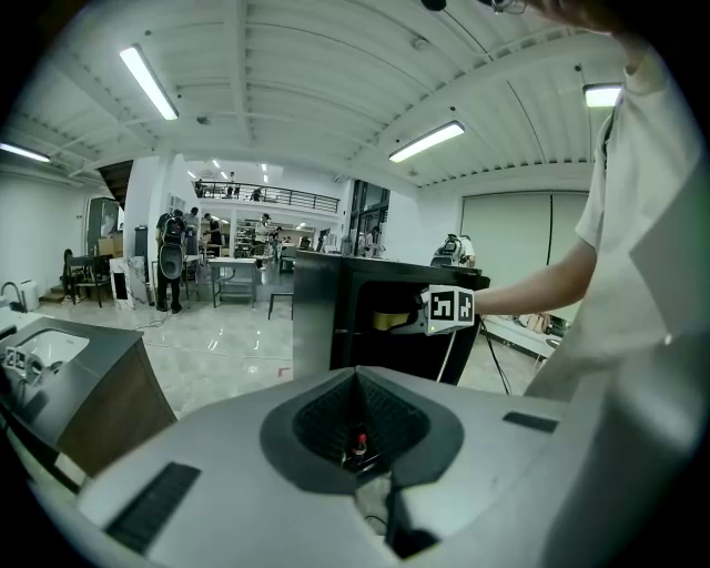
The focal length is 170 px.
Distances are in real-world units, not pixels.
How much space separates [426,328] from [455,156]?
3.433 m

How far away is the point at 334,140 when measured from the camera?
234.3cm

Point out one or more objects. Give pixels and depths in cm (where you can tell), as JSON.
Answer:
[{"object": "balcony", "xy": [266, 198]}, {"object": "container", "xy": [387, 320], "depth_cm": 41.2}]

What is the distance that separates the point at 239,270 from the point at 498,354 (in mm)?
4562

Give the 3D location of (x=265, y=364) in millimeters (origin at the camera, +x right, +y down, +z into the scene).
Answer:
(-888, 784, 1453)

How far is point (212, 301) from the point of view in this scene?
2532mm

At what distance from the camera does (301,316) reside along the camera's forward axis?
1.445 ft

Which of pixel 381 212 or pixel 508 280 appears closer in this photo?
pixel 508 280

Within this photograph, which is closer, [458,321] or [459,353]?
[458,321]

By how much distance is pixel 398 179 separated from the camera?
3.507 meters

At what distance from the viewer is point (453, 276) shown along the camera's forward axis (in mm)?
380

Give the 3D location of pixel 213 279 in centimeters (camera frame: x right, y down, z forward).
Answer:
(-237.6, -10.7, 231.6)

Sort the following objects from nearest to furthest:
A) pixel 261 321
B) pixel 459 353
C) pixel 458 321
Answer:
pixel 458 321, pixel 459 353, pixel 261 321

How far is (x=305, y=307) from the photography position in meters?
0.397

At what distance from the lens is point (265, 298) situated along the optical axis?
10.289ft

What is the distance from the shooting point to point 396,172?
10.570 feet

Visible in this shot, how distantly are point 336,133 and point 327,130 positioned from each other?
0.148 meters

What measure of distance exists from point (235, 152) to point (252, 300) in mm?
2864
